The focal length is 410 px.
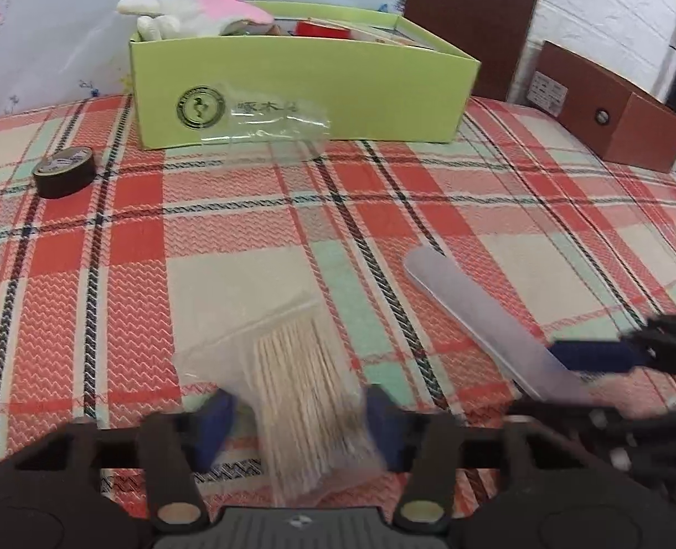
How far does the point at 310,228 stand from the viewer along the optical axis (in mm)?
247

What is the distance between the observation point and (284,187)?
10.69 inches

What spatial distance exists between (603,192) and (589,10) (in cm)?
37.5

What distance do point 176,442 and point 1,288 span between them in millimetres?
178

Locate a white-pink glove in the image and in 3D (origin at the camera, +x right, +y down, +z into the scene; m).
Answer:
(194, 12), at (-0.119, -0.232, 0.291)

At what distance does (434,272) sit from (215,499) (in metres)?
0.172

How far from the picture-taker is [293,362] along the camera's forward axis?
0.167 m

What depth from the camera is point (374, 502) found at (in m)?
0.138

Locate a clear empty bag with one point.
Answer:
(278, 123)

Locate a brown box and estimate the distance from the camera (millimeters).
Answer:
[609, 106], 432 millimeters

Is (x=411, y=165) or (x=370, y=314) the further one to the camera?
(x=411, y=165)

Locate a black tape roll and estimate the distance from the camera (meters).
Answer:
(62, 172), 0.218 meters

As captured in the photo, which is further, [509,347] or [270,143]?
[270,143]

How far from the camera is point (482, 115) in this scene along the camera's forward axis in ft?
1.477

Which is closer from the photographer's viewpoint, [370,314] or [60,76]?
[370,314]

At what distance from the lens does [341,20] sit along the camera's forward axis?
0.391 meters

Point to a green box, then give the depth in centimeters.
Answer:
[299, 84], 28.1 centimeters

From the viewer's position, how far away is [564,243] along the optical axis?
0.307 meters

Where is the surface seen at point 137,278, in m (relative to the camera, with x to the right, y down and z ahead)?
(-0.105, 0.001, 0.198)

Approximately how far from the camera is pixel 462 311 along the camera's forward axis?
0.725 ft

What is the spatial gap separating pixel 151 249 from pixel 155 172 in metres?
0.077

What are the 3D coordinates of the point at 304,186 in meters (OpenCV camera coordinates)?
(-0.022, -0.060, 0.276)
